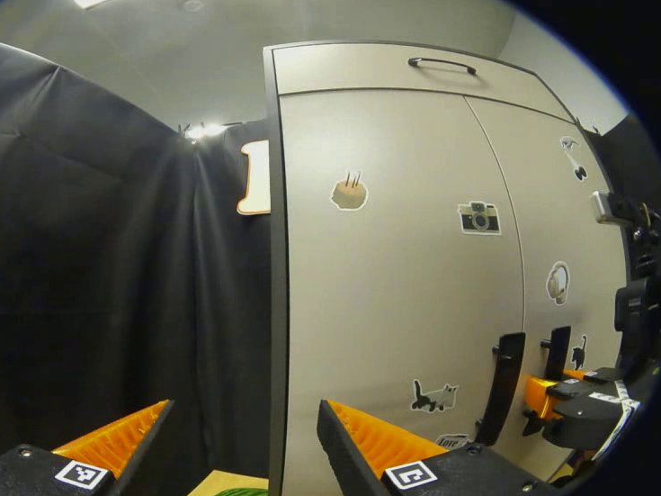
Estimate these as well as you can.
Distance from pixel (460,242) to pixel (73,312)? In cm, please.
approximately 71.0 centimeters
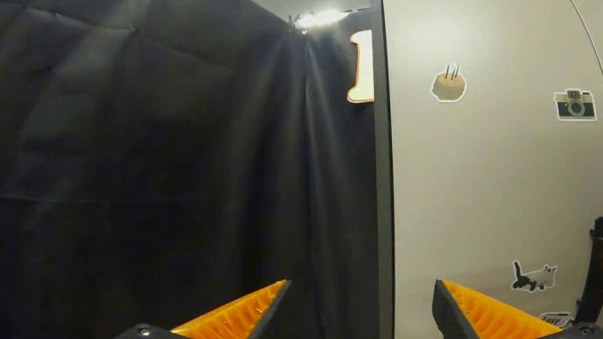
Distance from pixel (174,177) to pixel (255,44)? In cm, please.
approximately 55.9 centimeters
